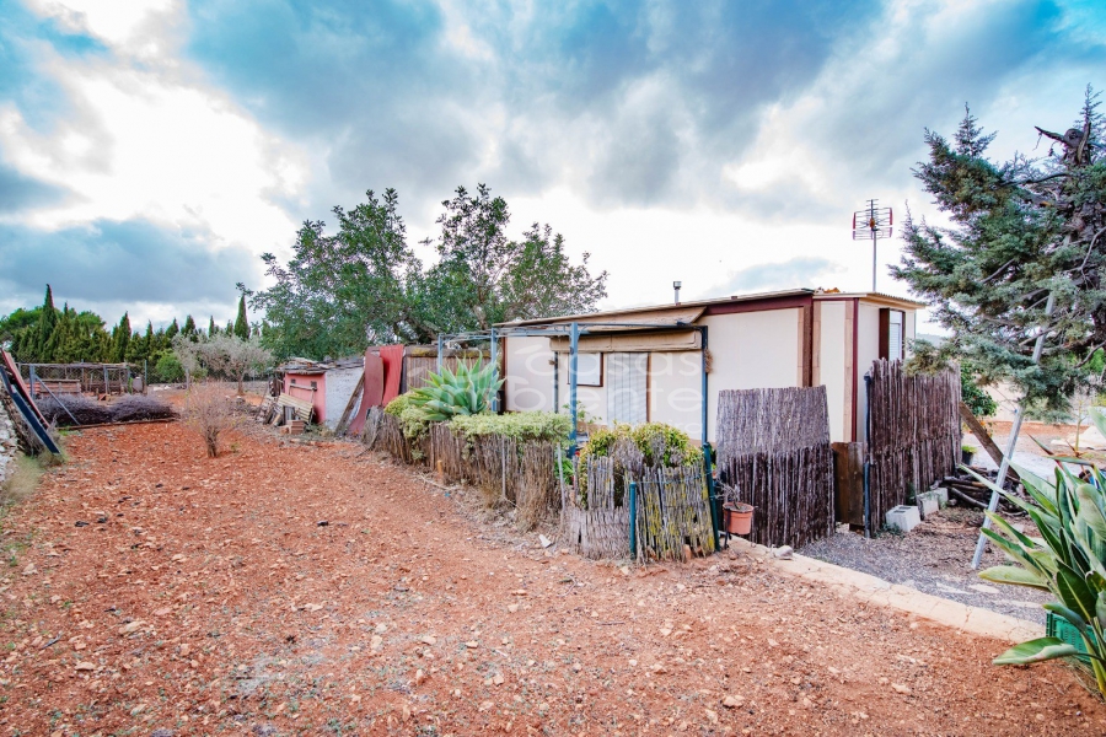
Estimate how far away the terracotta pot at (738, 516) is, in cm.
431.6
